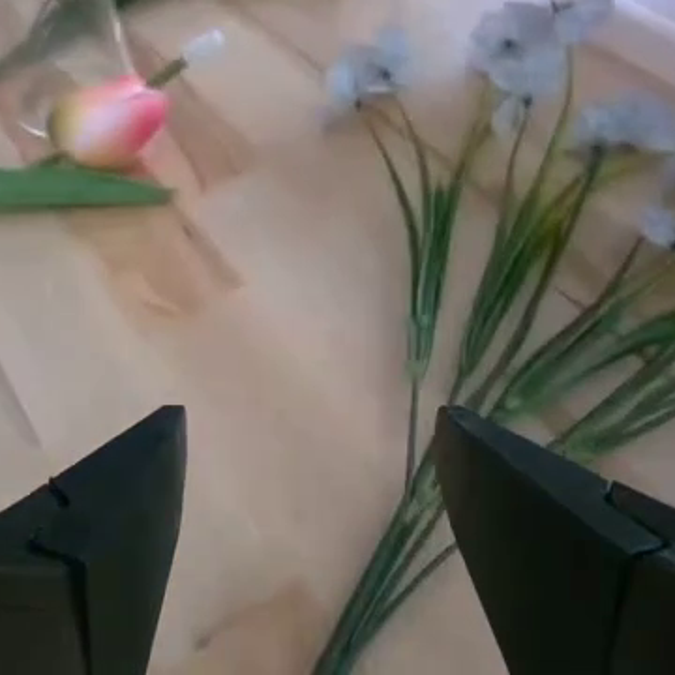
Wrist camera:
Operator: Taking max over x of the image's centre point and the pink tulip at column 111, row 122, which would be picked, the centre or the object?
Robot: the centre
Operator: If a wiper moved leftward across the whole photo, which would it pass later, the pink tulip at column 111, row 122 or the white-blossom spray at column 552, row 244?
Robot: the pink tulip
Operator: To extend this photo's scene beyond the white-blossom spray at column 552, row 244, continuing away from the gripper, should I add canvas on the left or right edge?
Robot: right
